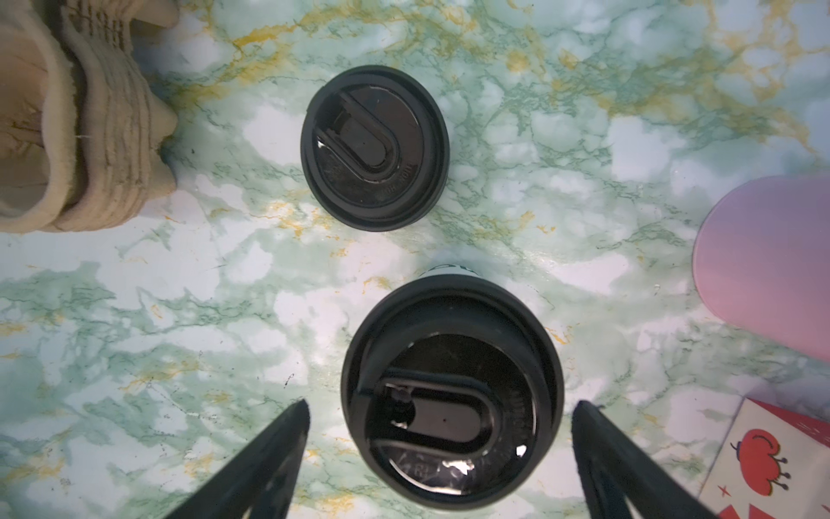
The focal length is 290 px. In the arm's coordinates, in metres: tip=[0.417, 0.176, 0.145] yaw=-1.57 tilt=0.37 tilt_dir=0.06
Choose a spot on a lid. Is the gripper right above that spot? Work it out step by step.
Lid: pixel (451, 396)
Where the gripper would land: (435, 403)
Error right in the image ≈ 0.005 m
Error up in the image ≈ 0.002 m
Image right, in the arm's axes = (cos(yaw), sin(yaw)) = (cos(-1.57), sin(-1.57)) = (0.001, -1.000)
Image up, in the arm's axes = (-sin(yaw), cos(yaw)) = (1.000, 0.001)
Move = error right * image right + error up * image up = 0.005 * (0.001, -1.000) + 0.002 * (1.000, 0.001) = (0.002, -0.005) m
New position = tip + move = (0.417, 0.176) + (0.002, -0.005) = (0.419, 0.171) m
Length of the move = sqrt(0.002^2 + (-0.005)^2) = 0.005 m
Lined up (within 0.02 m)? 0.005 < 0.02, so yes
